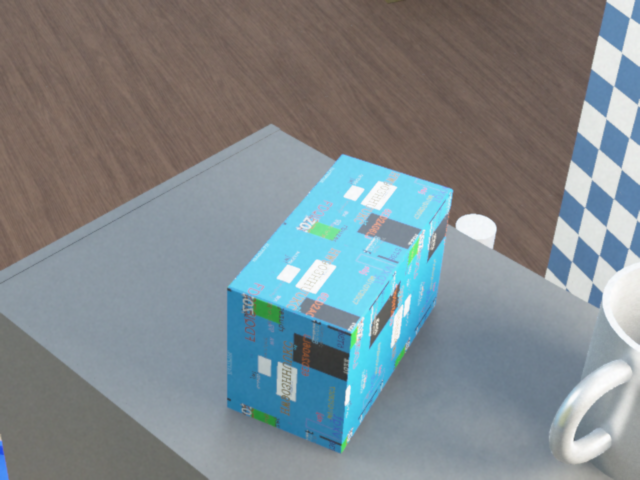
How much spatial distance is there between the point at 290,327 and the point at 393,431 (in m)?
0.08

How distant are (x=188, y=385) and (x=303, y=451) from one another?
6.8cm

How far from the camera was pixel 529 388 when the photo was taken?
58.0cm

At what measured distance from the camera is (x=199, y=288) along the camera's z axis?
62.5cm

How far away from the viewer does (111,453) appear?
587mm

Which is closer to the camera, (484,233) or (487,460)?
(487,460)

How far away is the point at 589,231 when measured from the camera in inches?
50.26

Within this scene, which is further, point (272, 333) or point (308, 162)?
point (308, 162)

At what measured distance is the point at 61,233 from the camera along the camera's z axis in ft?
7.19

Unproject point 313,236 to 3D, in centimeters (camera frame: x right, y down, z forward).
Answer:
(-0.3, -0.2, 54.1)

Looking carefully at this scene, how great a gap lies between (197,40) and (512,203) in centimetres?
89.1

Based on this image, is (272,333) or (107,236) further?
(107,236)

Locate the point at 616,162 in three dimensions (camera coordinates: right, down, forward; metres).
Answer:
(0.302, -0.079, 1.204)

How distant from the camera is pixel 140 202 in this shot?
2.230 ft

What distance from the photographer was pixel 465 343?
1.976ft

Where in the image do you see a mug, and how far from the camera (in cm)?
[616, 374], 49.4 cm

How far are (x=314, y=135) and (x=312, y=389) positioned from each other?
198.3 centimetres

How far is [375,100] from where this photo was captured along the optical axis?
2.60m
